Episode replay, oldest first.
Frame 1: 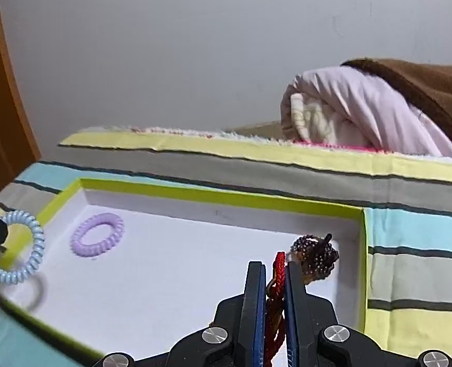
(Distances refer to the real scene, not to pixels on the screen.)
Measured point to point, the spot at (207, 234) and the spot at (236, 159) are 11.8 cm apart.
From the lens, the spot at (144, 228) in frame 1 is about 28.1 cm away.
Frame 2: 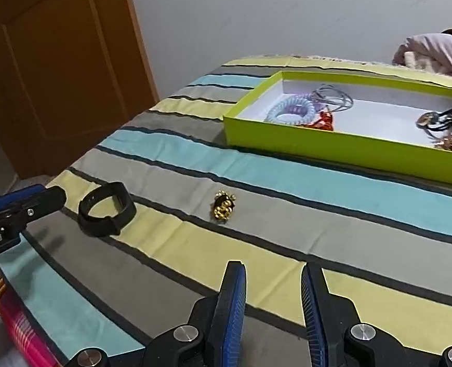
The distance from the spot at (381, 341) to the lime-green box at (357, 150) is 21.4 cm.
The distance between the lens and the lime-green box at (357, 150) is 25.5 cm.
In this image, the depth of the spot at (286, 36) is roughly 125.4 cm.
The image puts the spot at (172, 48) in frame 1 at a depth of 114.2 cm.
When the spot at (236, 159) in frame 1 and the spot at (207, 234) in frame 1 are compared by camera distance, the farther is the spot at (236, 159) in frame 1.
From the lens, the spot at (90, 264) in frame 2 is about 24.0 cm away.
